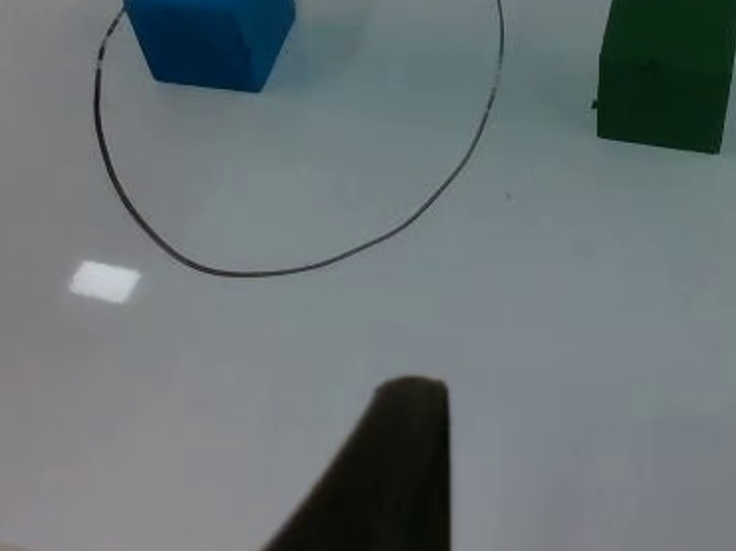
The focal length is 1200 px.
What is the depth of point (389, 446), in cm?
10.1
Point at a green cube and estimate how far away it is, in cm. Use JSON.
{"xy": [665, 60], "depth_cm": 44.5}
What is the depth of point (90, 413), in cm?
41.9
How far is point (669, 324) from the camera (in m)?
0.427
